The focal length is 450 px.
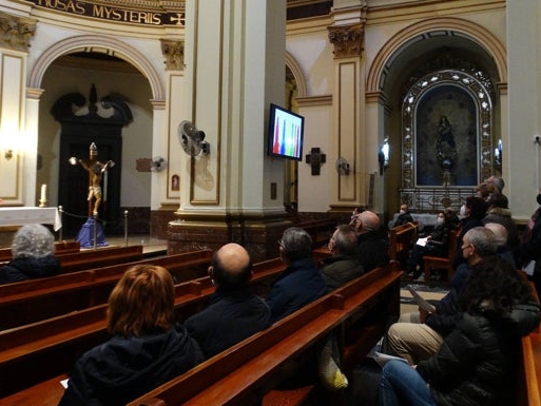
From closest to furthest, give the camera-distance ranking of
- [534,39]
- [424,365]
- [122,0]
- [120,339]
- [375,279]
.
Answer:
1. [120,339]
2. [424,365]
3. [375,279]
4. [534,39]
5. [122,0]

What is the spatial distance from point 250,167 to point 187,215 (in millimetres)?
1020

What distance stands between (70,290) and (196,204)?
2.62m

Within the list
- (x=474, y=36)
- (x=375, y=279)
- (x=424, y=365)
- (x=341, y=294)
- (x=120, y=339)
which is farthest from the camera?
(x=474, y=36)

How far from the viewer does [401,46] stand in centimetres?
1023

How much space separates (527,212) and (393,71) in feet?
24.0

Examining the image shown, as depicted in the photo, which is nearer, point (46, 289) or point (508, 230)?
point (46, 289)

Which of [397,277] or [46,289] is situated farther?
[397,277]

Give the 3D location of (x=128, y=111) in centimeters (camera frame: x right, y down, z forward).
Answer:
(-419, -270, 1357)

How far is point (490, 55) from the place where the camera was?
9.58 meters

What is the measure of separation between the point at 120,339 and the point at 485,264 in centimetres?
160

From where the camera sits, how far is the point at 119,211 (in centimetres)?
1336

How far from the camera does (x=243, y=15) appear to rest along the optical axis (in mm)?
5690

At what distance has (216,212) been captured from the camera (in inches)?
218

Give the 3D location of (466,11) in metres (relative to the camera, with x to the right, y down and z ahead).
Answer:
(4.25, -4.15, 9.63)

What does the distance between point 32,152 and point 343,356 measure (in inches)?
386

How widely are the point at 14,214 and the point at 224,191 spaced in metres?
4.74

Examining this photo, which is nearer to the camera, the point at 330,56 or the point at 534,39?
the point at 534,39

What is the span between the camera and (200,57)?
19.1 feet

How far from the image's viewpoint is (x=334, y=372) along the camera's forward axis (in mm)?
2290

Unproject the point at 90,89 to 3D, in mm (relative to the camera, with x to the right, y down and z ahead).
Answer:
(-5196, -3288, 13346)

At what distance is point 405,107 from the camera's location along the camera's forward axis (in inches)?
462

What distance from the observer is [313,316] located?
2.41 meters
